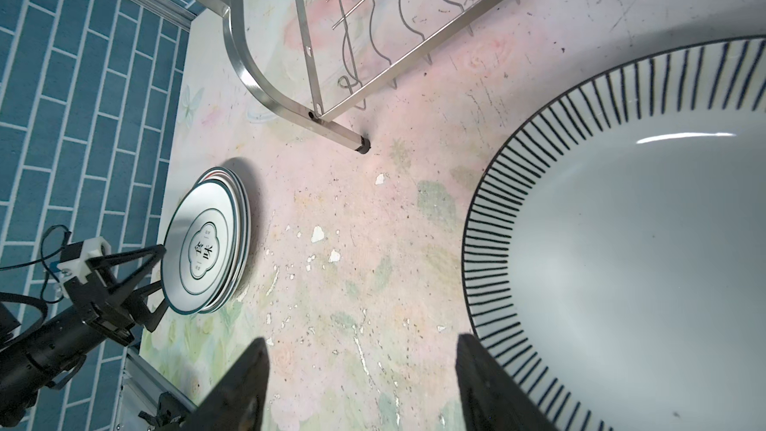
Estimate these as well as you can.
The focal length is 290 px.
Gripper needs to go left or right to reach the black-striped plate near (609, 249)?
right
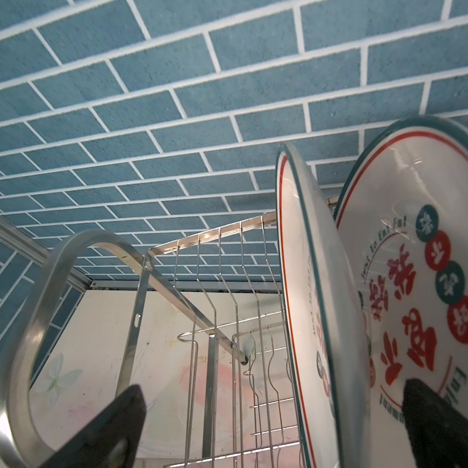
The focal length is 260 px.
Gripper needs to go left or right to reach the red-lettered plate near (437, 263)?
right
